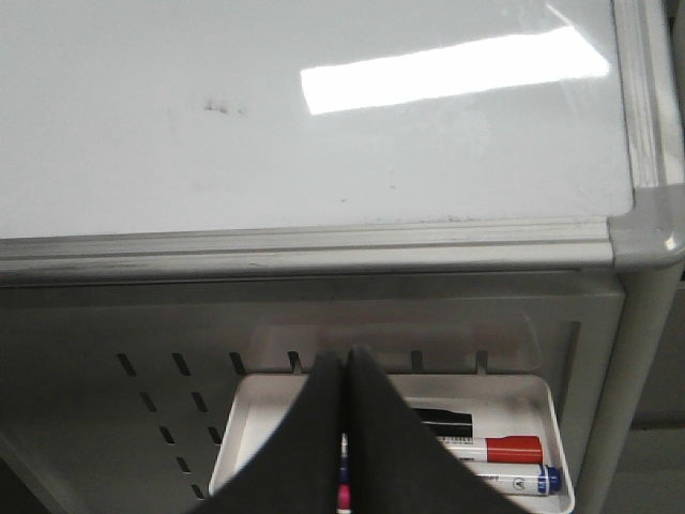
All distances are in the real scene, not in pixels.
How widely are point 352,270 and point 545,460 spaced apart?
0.577 ft

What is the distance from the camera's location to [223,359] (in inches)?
13.69

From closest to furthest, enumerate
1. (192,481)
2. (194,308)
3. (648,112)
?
(648,112)
(194,308)
(192,481)

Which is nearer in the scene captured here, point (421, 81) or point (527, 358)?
point (421, 81)

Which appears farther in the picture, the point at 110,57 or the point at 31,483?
the point at 31,483

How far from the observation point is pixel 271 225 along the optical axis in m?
0.23

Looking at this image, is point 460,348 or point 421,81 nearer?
point 421,81

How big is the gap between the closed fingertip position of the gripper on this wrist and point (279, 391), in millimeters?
246

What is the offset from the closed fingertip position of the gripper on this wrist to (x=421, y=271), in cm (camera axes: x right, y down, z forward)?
(3.1, -2.1, 10.4)

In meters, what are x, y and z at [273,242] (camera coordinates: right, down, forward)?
(-0.032, -0.001, 0.228)

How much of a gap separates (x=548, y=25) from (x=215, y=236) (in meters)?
0.17

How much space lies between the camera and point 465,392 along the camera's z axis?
338mm

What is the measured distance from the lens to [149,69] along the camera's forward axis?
25.1cm

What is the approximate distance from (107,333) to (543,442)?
0.27 metres

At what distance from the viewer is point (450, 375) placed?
34.0 cm

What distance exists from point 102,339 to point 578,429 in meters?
0.31

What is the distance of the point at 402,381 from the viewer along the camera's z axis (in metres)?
0.34

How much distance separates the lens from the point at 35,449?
1.414ft

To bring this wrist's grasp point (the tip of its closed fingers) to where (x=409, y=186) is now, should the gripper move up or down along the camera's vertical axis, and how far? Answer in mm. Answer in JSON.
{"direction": "up", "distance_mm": 57}

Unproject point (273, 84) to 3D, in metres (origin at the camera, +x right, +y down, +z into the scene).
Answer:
(-0.034, -0.074, 0.241)

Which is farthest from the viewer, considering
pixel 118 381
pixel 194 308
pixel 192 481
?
pixel 192 481

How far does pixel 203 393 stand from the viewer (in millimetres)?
372

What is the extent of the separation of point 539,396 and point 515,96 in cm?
19.1

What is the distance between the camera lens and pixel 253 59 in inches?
9.61

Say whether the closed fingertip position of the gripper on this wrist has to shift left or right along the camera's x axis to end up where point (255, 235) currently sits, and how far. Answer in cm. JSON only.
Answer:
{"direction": "left", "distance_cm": 4.1}

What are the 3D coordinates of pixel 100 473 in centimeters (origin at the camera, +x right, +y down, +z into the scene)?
(-21.0, 19.4, 44.9)

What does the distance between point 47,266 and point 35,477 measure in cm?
31.6
